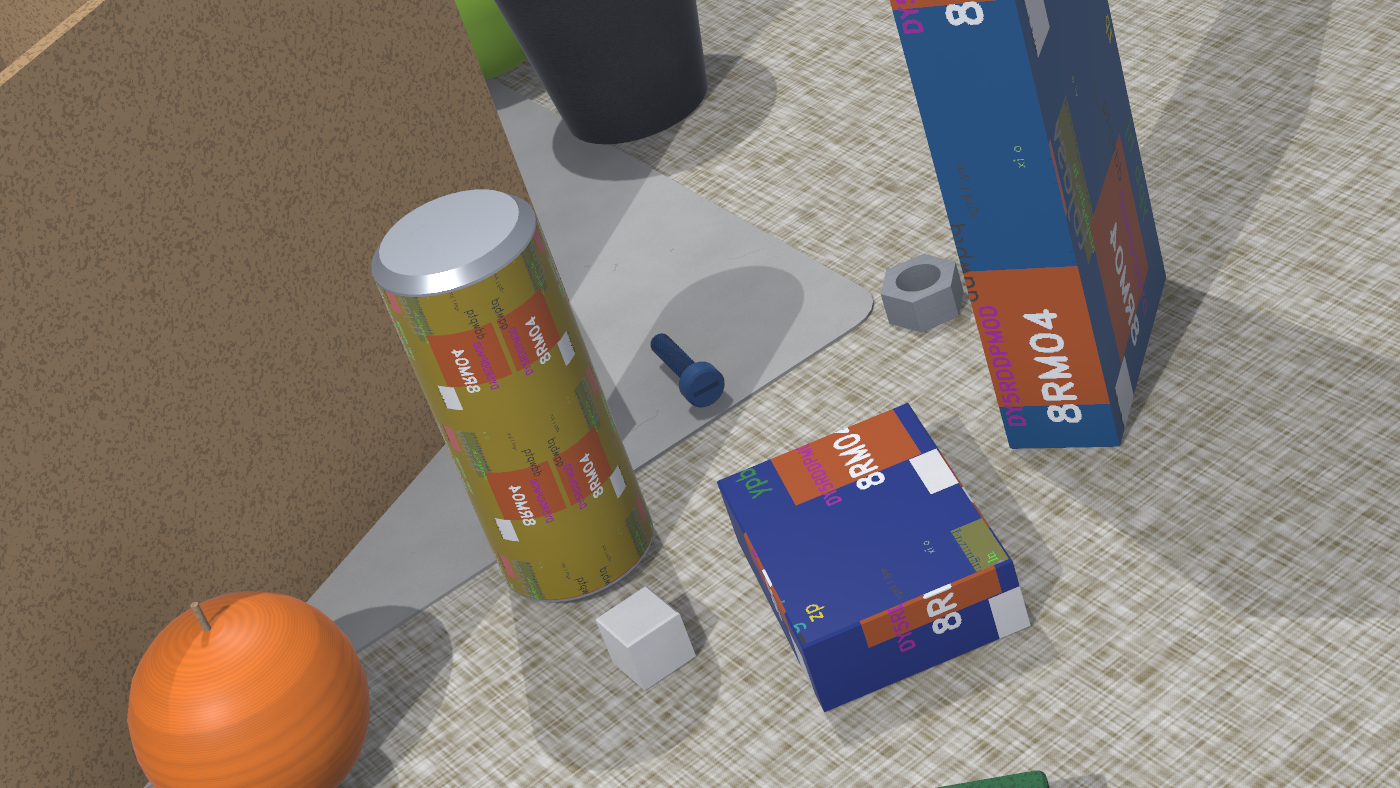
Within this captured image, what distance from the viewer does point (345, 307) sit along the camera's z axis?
86.4 centimetres

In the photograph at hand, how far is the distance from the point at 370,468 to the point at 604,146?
23.1cm

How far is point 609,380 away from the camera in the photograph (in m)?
0.92

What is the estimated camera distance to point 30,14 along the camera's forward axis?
1.02 m

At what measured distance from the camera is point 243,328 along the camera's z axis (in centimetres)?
82.4

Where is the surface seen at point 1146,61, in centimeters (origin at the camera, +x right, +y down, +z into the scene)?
(17.7, -13.2, 99.4)

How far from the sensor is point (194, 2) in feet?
2.59

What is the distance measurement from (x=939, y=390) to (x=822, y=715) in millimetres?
154

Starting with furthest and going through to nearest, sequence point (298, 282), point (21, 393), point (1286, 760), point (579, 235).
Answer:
point (579, 235) → point (298, 282) → point (21, 393) → point (1286, 760)

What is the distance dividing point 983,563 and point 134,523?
268 millimetres

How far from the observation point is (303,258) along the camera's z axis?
2.770 ft

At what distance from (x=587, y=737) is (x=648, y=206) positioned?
11.81 inches

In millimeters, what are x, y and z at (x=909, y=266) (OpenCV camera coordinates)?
(75, -46, 902)

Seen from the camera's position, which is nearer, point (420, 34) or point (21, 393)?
point (21, 393)

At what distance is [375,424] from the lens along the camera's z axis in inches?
34.81

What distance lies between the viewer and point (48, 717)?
773 mm

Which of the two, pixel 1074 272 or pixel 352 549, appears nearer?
pixel 1074 272
